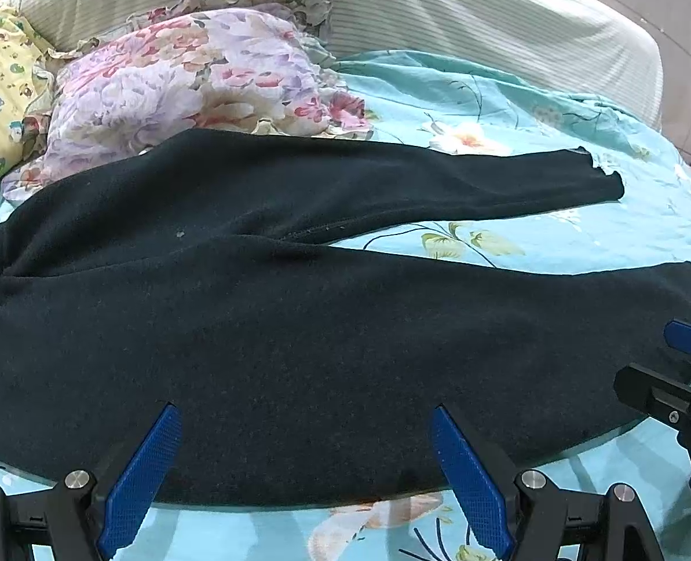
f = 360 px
Please identify which of point (200, 504) and point (320, 52) is nearest the camera. Answer in a sentence. Weighing point (200, 504) against point (320, 52) for camera distance, the nearer is point (200, 504).
depth from camera for point (399, 267)
Answer in a sentence. The range from the camera to point (399, 267) is 22.4 cm.
Out of point (70, 299) and point (476, 183), which is closer in? Answer in a sentence. In the depth comparison of point (70, 299) and point (476, 183), the closer one is point (70, 299).
In this picture, how far from the camera is point (183, 355)? Answer in a sentence. Point (183, 355) lies at roughly 16.9 cm from the camera.
At what distance from the camera does point (355, 354) appear? Answer in a sentence. The image puts point (355, 354) at a depth of 17.8 cm.
What is the Euclidean distance between point (355, 354) and point (399, 267)? Answer in a sentence. Going straight from point (355, 354) to point (399, 267) covers 7.1 cm.
